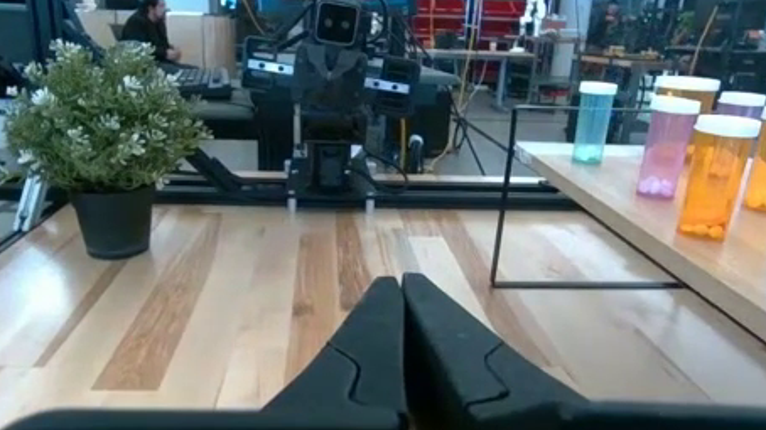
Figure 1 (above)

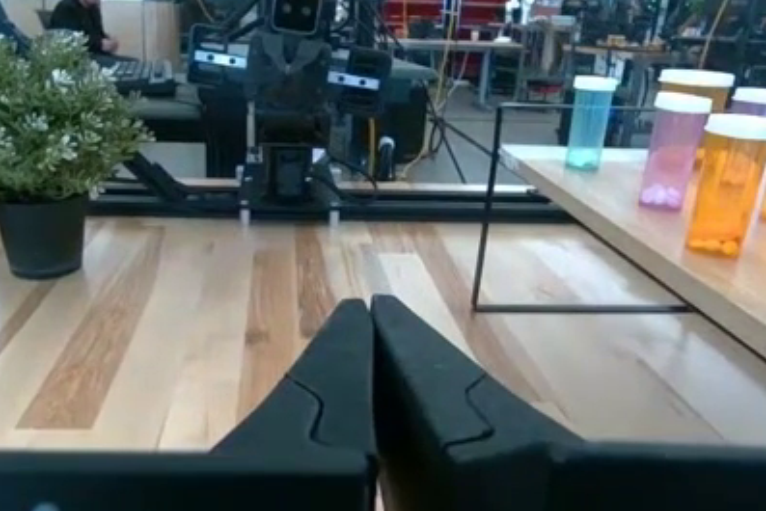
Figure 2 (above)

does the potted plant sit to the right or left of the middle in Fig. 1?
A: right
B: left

B

